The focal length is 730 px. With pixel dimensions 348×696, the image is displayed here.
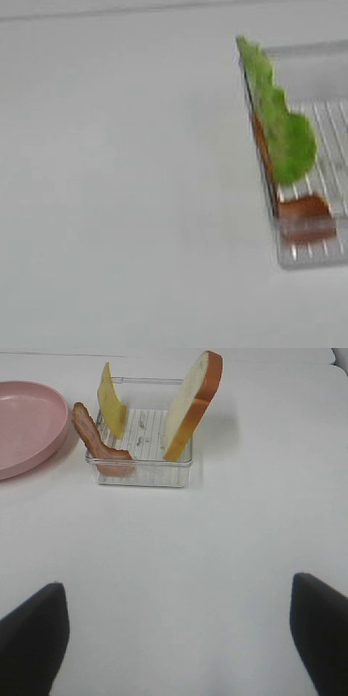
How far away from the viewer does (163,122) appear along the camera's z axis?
610 mm

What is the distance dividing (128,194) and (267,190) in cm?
11.9

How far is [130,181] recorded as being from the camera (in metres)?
0.562

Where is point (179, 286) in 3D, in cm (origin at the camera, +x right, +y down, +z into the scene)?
(0.4, 7.5, 48.6)

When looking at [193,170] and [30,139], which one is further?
[30,139]

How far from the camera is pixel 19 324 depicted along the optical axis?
1.554 feet

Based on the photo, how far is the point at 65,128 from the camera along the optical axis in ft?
2.014

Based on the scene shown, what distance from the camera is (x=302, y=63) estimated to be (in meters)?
0.592

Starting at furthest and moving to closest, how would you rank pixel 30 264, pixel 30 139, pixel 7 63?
1. pixel 7 63
2. pixel 30 139
3. pixel 30 264

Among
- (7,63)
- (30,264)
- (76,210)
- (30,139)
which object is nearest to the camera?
(30,264)

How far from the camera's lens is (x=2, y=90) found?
65.7 cm

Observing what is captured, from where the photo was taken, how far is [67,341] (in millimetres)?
462

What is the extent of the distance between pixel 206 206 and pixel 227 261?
5.4 centimetres

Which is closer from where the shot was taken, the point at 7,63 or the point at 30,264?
the point at 30,264

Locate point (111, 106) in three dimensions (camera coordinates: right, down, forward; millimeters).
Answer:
(-53, -58, 631)

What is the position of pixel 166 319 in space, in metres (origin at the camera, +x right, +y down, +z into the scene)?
(-0.005, 0.093, 0.468)

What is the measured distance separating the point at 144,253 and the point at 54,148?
0.137 metres

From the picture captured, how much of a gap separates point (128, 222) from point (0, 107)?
183 millimetres

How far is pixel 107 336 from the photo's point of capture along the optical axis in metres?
0.462

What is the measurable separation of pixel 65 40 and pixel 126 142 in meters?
0.166

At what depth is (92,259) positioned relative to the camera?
50.8 centimetres

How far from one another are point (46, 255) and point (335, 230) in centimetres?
20.0
